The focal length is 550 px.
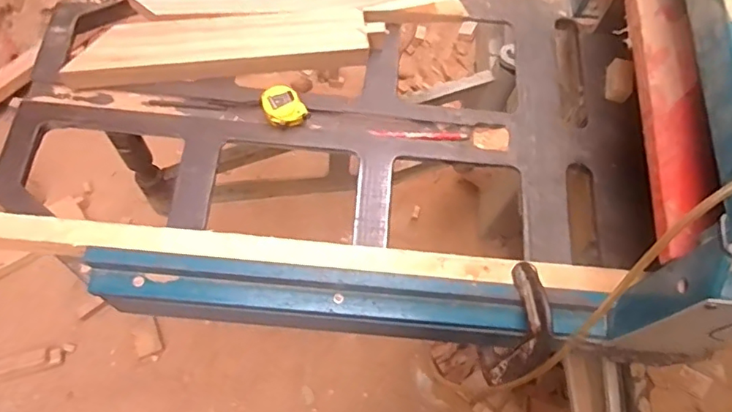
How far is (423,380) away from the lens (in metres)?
1.409

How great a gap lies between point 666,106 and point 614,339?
29.1 centimetres

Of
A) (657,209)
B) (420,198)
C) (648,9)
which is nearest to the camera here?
(657,209)

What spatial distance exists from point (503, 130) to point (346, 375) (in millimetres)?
839

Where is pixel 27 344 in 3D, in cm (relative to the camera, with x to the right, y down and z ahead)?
(-92.8, 38.1, 144.9)

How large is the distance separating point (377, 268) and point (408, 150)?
0.218 metres

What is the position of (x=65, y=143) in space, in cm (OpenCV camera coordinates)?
(-92.8, -18.7, 168.6)

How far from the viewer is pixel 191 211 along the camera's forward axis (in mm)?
743

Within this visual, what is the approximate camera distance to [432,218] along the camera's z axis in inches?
65.44

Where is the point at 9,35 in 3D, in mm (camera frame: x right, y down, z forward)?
(-1286, -607, 1996)

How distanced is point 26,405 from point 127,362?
11.17 inches

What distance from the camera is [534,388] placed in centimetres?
131.9

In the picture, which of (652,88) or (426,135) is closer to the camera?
(652,88)

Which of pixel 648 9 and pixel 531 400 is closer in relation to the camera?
pixel 648 9

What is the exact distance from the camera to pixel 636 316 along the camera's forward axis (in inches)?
26.66

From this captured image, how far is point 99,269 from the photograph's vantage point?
670mm

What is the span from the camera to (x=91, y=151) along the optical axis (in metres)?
1.727

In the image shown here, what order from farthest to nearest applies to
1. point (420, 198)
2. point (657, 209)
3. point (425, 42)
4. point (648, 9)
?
point (425, 42) → point (420, 198) → point (648, 9) → point (657, 209)

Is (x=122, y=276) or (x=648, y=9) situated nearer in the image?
(x=122, y=276)

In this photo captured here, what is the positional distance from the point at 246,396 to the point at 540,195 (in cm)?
97.9

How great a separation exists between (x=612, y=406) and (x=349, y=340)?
30.16 inches

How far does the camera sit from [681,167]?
637 millimetres

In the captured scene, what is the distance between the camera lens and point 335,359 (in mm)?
1423
